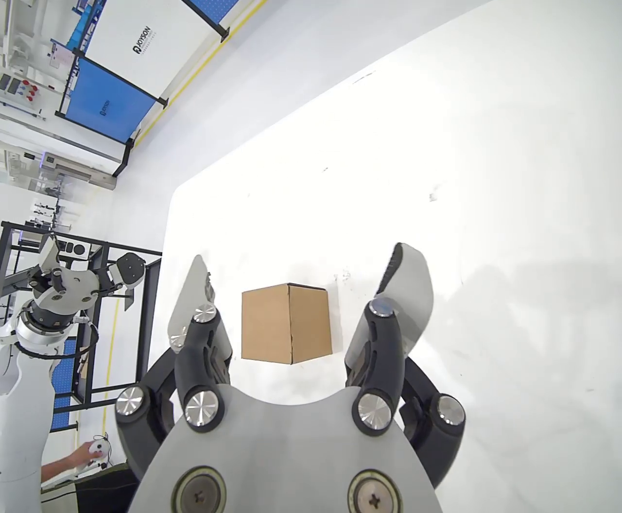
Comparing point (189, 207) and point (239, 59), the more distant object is point (239, 59).
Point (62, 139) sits 103.6 inches from the camera.
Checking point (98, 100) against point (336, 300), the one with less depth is point (336, 300).
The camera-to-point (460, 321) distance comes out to 8.5 inches.
